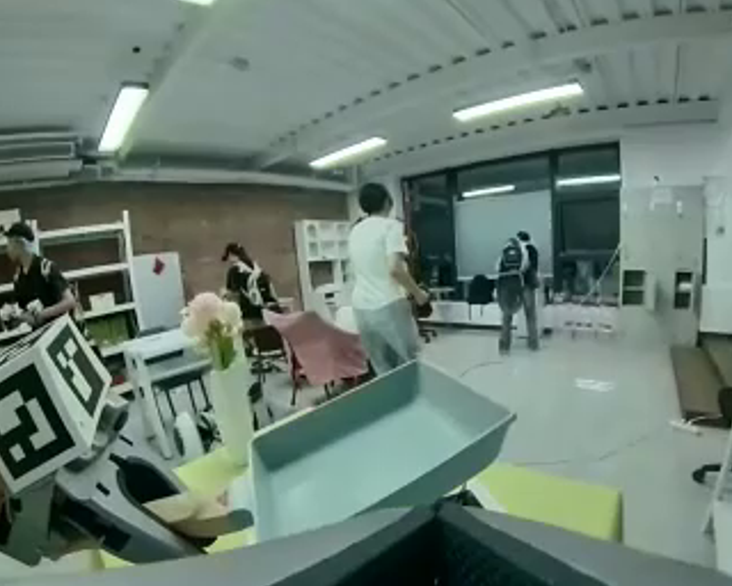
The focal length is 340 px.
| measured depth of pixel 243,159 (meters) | 4.814 |
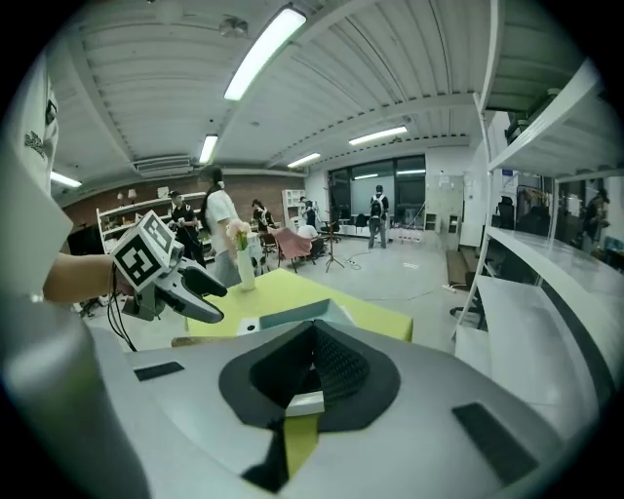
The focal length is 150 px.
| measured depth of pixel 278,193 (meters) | 5.120 |
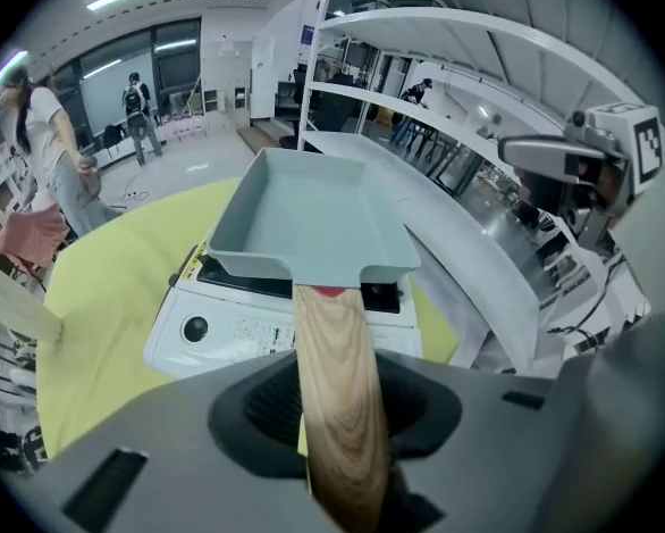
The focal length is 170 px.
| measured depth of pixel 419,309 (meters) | 0.266 |
